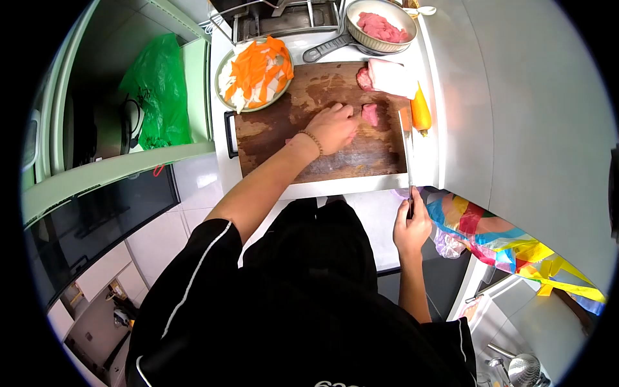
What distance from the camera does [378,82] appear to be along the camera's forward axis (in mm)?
383

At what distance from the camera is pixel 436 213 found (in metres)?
0.52

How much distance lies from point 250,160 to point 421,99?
45.9 centimetres

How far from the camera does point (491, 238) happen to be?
287 mm

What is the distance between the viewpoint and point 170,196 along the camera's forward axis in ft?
4.12

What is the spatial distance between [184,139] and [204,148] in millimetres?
73

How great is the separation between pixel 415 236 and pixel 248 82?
1.581 feet

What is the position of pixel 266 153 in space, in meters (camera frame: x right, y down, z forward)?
(-0.137, -0.098, 0.460)

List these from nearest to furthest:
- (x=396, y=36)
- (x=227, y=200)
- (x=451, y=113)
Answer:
(x=227, y=200)
(x=396, y=36)
(x=451, y=113)

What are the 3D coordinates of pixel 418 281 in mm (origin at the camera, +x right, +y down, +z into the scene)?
(202, 187, 361)

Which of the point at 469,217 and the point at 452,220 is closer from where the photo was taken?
the point at 469,217

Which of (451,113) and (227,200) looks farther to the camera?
(451,113)

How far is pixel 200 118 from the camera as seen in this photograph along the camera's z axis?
1.502ft

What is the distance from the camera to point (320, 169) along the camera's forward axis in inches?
18.97

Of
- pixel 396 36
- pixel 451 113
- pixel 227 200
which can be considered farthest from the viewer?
pixel 451 113

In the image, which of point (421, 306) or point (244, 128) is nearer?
point (421, 306)

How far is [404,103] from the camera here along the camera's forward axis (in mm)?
440

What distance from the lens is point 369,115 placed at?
1.436ft

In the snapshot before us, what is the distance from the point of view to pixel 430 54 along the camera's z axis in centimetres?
38.2

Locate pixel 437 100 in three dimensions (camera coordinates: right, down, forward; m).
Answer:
(0.305, -0.249, 0.424)

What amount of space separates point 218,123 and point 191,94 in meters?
0.16

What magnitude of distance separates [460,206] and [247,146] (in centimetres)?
56.9

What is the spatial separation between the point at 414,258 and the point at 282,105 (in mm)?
453
